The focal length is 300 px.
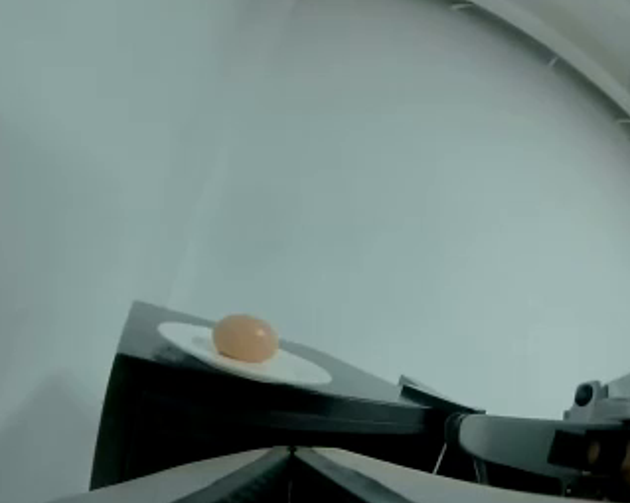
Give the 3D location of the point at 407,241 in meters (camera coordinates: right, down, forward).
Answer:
(0.310, -0.037, 0.993)

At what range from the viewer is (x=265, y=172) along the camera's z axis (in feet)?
3.167

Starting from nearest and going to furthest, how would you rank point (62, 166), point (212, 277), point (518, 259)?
point (62, 166)
point (212, 277)
point (518, 259)

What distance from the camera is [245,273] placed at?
0.900 meters

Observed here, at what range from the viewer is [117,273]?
69.5 centimetres

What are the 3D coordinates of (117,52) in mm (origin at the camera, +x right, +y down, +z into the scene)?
(-387, -427, 495)

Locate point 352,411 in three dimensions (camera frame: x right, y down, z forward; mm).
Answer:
(34, 134, 229)

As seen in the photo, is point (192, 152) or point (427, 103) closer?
point (192, 152)

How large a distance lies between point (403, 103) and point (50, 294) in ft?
4.064

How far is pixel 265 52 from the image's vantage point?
1049 millimetres

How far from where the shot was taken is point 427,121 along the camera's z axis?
1089mm

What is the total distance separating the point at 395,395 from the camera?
0.283 m

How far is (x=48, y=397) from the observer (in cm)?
45.2

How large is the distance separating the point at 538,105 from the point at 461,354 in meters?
1.209

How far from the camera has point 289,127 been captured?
100.6 cm

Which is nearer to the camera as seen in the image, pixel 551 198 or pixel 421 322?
pixel 421 322

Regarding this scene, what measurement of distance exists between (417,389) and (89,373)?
2.575 ft

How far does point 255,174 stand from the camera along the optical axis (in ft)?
3.148

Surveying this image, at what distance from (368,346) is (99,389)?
0.830 meters

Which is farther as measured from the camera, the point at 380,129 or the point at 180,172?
the point at 380,129

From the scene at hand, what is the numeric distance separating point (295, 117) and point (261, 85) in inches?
6.99

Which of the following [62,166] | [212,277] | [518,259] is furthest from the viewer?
[518,259]

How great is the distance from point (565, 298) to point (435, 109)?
93.2 cm
